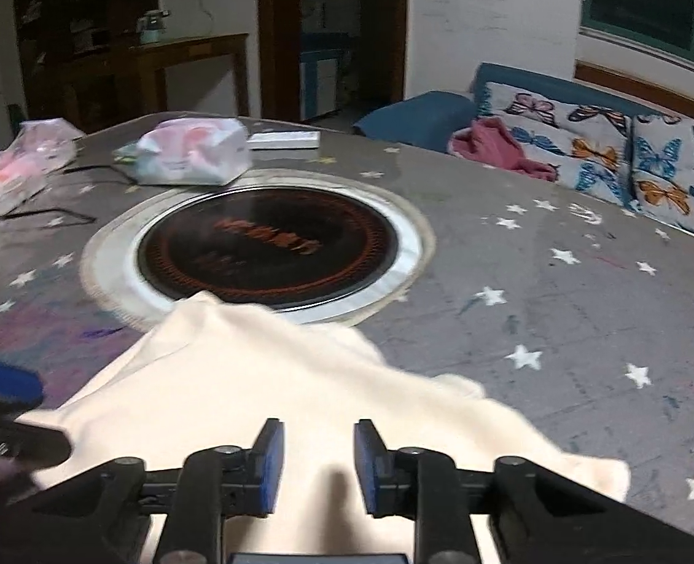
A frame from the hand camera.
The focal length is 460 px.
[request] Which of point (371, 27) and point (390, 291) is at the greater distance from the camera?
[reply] point (371, 27)
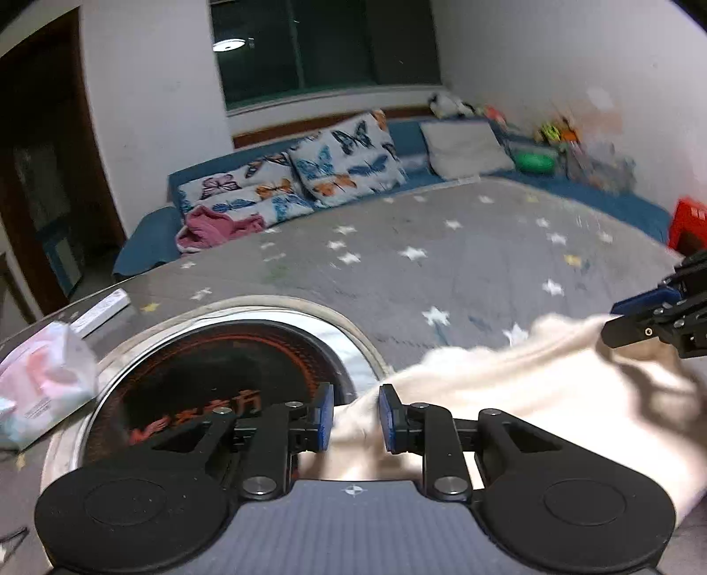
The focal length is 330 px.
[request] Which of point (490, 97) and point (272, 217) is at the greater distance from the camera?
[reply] point (490, 97)
